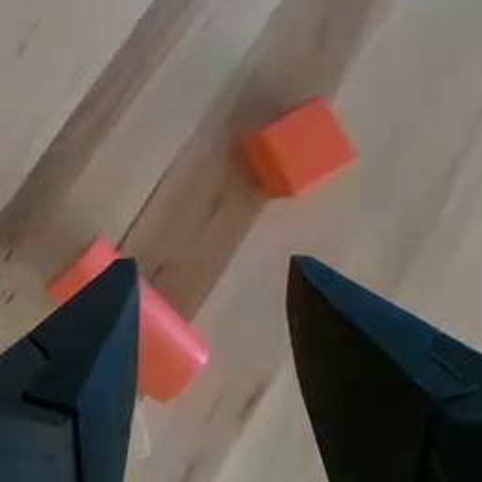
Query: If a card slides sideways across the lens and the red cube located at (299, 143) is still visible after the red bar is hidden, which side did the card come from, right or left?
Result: Left.
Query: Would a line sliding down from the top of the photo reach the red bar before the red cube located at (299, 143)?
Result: No.
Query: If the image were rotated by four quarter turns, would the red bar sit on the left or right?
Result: Left.
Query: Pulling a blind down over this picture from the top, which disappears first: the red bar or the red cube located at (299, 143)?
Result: The red cube.
